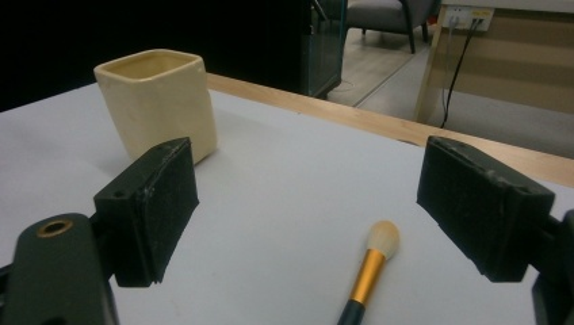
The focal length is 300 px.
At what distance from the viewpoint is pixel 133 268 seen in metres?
0.071

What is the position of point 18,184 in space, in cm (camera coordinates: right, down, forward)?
(-29.0, 2.4, 31.6)

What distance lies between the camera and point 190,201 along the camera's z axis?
9.7 cm

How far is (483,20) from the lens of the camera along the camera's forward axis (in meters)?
1.104

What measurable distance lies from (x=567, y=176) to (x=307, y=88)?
5.011 ft

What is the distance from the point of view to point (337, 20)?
184.7 cm

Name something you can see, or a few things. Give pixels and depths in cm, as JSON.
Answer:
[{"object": "cup", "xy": [156, 102], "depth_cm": 26.3}, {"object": "brush", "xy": [368, 270], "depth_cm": 20.7}]

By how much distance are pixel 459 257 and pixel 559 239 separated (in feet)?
0.605

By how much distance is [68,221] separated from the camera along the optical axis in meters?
0.065

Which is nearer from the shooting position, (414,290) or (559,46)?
(414,290)

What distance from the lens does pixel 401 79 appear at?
241.8 cm

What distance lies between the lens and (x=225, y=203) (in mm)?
283

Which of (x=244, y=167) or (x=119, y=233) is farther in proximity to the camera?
(x=244, y=167)

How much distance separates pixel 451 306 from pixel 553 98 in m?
1.362

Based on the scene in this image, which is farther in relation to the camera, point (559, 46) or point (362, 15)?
point (362, 15)

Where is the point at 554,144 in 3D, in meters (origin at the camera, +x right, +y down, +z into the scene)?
(1.462, -0.098, 1.595)

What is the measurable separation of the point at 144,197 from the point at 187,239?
197 millimetres

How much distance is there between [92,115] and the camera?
17.68 inches
